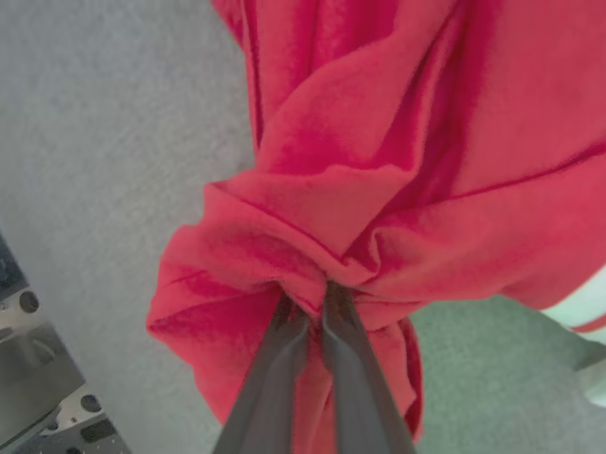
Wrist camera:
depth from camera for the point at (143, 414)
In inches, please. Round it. It's 6 inches away.
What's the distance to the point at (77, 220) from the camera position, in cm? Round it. Its depth is about 13 centimetres.
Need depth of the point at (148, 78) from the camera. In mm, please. Estimated at 116 millimetres.
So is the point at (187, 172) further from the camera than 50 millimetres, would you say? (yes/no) Yes.
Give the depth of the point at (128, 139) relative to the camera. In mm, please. It's 122 millimetres away.
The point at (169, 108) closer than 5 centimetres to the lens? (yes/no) No.
